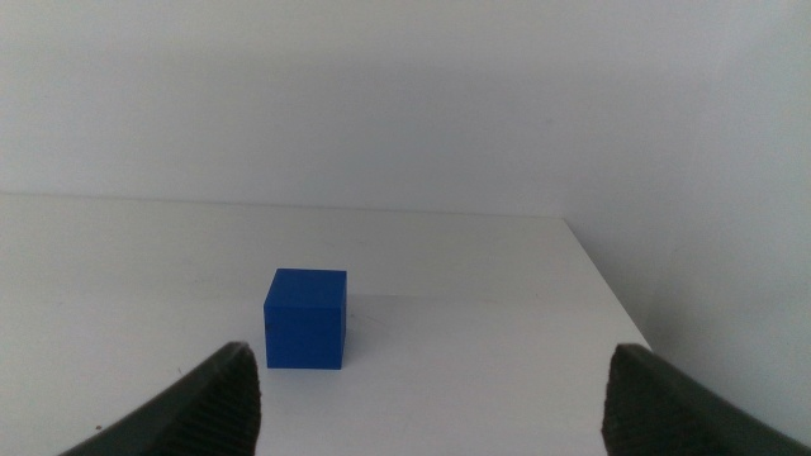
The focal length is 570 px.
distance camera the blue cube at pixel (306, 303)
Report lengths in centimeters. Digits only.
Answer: 37.4
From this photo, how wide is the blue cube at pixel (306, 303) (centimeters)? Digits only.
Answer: 5.2
